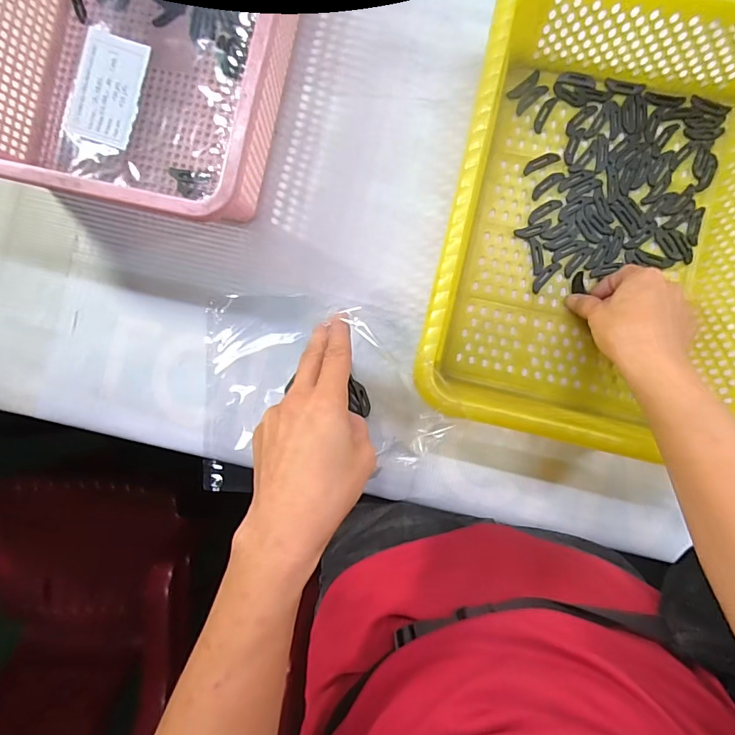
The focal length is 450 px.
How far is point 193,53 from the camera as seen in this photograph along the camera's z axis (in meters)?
0.461

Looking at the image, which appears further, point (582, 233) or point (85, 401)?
point (85, 401)

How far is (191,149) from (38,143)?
0.175 metres

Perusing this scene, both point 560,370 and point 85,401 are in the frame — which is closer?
point 560,370

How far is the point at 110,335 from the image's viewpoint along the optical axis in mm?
475

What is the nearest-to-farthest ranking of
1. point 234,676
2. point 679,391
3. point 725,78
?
point 234,676, point 679,391, point 725,78

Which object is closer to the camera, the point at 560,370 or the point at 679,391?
the point at 679,391

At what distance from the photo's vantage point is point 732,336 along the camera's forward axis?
36.4 cm

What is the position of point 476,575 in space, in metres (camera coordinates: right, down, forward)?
(0.078, 0.149, 0.325)

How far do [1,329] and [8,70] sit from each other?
0.258 metres

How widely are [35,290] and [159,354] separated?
0.153m

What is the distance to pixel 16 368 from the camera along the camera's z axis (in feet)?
1.592

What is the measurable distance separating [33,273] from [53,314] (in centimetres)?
4.9

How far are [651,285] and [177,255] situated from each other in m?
0.432

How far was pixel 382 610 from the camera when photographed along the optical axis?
32.0 centimetres

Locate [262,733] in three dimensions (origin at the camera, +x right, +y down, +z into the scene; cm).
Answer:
(-5.5, 19.3, 23.8)

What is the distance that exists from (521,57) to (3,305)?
0.575 metres

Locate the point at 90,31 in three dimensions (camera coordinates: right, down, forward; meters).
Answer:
(-0.286, -0.346, 0.465)

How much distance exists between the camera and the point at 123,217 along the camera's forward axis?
48.0 centimetres

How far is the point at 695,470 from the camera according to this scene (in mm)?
278

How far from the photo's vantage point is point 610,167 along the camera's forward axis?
1.393ft

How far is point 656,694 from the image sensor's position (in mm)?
249

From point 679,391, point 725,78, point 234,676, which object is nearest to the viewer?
point 234,676
